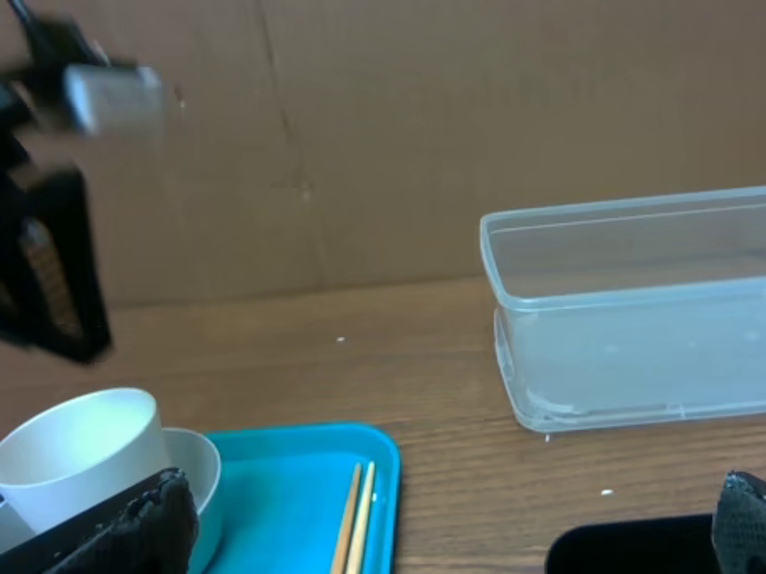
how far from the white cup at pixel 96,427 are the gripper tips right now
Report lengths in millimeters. 294 millimeters.
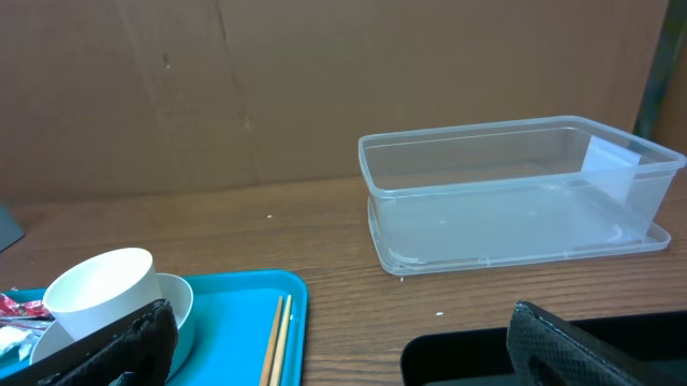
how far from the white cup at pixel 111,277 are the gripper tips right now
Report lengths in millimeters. 284 millimeters.
